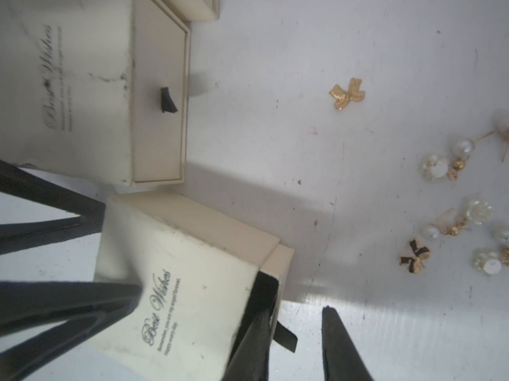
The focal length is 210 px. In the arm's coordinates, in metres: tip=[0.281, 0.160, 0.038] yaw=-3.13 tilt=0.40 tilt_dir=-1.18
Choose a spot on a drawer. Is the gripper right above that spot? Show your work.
Drawer: pixel (285, 257)
Where the gripper would land: (292, 285)
Offset right in the picture: about -0.003 m
Offset up in the picture: about 0.021 m
Picture right, in the arm's axes = (cos(yaw), sin(yaw)) = (cos(-3.13), sin(-3.13)) = (-1.000, -0.012)
Picture up, in the arm's axes = (-sin(yaw), cos(yaw)) = (0.012, -1.000)
Move = offset right * picture right + offset up * picture up = -0.003 * (-1.000, -0.012) + 0.021 * (0.012, -1.000) = (0.003, -0.021) m
Goal = tip + move = (0.281, 0.160) + (0.003, -0.021) = (0.284, 0.139) m
Length of the move = sqrt(0.003^2 + (-0.021)^2) = 0.021 m
Lined up (within 0.02 m)? 0.021 >= 0.02, so no
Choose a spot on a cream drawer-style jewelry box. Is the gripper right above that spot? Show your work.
Cream drawer-style jewelry box: pixel (178, 280)
Where the gripper would land: (292, 285)
Offset right in the picture: about -0.048 m
Offset up in the picture: about 0.017 m
Picture right, in the arm's axes = (cos(yaw), sin(yaw)) = (cos(-3.13), sin(-3.13)) = (-1.000, -0.012)
Picture up, in the arm's axes = (-sin(yaw), cos(yaw)) = (0.012, -1.000)
Move = offset right * picture right + offset up * picture up = -0.048 * (-1.000, -0.012) + 0.017 * (0.012, -1.000) = (0.048, -0.016) m
Goal = tip + move = (0.281, 0.160) + (0.048, -0.016) = (0.329, 0.144) m
Length of the move = sqrt(0.048^2 + (-0.016)^2) = 0.051 m
Lined up (within 0.02 m)? 0.051 >= 0.02, so no
